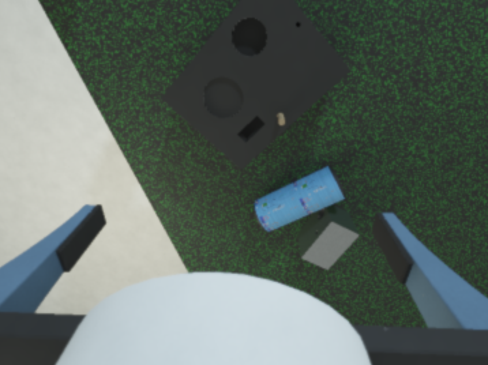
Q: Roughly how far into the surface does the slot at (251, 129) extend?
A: About 1.6 centimeters
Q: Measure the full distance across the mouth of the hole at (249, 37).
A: About 3.8 centimeters
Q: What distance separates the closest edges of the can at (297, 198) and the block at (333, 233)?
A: About 1.1 centimeters
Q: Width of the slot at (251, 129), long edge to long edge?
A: About 1.5 centimeters
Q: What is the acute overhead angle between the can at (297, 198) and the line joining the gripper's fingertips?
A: About 32 deg
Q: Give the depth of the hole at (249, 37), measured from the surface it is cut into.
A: About 1.4 centimeters
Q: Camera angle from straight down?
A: About 29 deg
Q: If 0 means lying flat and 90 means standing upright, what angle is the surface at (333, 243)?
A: About 0 deg
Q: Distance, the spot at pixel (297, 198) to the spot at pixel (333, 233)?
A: About 7.8 centimeters
